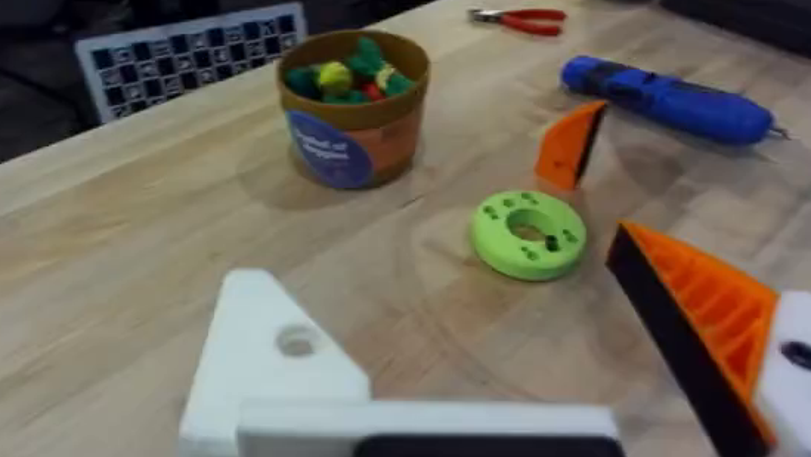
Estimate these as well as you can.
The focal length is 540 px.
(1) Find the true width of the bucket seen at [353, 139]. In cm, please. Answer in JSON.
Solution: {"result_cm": 11.9}
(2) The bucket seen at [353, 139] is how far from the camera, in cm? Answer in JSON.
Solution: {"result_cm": 45.4}
